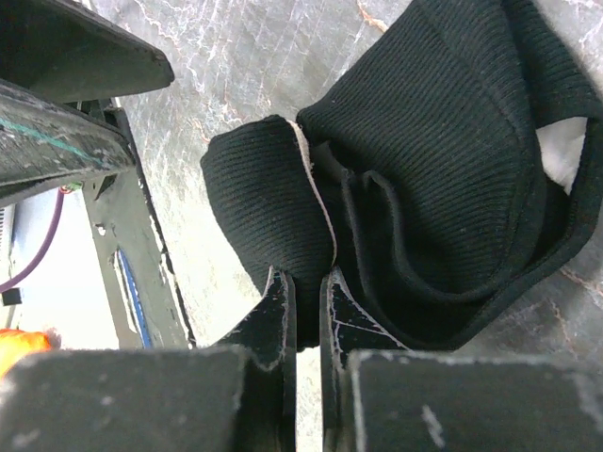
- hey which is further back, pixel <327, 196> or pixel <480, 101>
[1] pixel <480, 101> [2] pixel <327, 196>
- [2]
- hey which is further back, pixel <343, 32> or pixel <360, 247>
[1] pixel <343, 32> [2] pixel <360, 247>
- [1]
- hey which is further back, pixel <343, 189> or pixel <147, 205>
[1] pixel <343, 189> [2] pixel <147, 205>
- [2]
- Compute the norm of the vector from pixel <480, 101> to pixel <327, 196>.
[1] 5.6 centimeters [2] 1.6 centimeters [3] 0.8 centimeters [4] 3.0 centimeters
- [1]
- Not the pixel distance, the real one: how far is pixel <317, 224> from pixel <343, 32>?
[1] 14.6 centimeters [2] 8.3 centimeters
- [2]
